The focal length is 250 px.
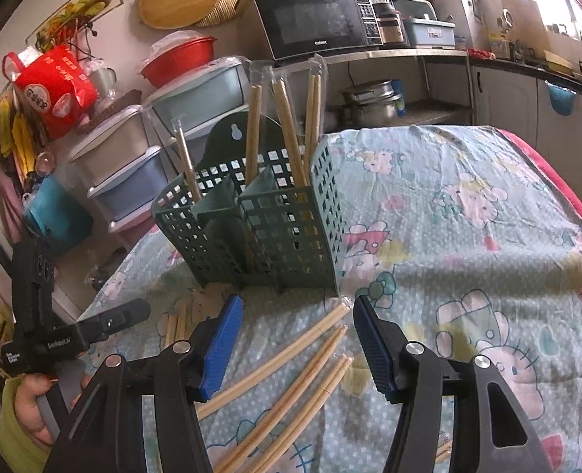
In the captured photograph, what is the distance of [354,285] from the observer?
20.8 cm

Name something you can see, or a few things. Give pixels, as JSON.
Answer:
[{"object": "microwave", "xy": [311, 19]}, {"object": "dark green mesh utensil basket", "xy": [268, 225]}]

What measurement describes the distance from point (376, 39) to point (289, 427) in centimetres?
110.2

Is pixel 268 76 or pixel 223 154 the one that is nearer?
pixel 268 76

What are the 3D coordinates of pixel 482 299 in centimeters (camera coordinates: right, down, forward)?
(15.8, 5.1, 15.1)

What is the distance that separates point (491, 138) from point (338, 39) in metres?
0.62

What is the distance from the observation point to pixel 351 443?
0.11 metres

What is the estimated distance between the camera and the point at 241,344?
198mm

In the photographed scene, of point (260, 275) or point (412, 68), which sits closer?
point (260, 275)

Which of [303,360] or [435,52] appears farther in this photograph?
[435,52]

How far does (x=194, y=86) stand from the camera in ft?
1.92

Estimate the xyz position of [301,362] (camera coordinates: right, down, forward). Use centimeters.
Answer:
(0.8, 9.7, 17.0)

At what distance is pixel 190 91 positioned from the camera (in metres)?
0.60

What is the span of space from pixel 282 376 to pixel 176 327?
137 millimetres

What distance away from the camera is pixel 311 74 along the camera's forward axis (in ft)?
0.57

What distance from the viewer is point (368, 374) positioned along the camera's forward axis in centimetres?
14.5

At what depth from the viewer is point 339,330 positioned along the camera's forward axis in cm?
18.0

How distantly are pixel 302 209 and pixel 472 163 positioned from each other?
1.080 ft
